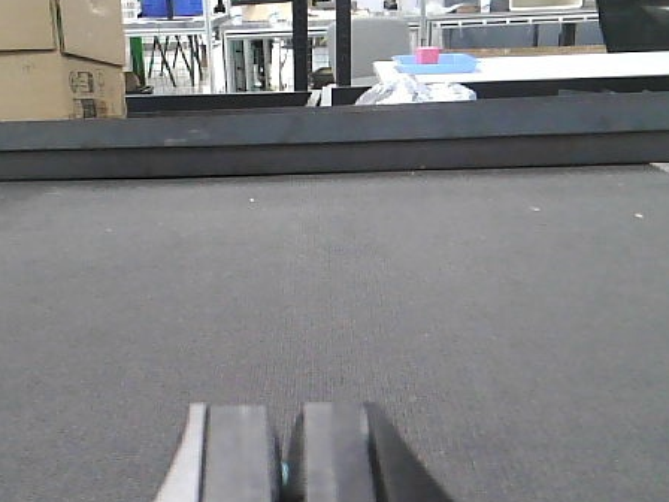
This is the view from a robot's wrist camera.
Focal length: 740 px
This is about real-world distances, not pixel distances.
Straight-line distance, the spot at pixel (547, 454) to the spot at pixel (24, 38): 0.806 meters.
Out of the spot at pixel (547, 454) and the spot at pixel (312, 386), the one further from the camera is the spot at pixel (312, 386).
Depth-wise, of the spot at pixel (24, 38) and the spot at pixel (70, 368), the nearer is the spot at pixel (70, 368).
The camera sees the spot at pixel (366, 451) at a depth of 0.098 meters.
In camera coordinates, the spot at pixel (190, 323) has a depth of 0.539 meters.
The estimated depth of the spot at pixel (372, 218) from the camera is 0.760 meters.
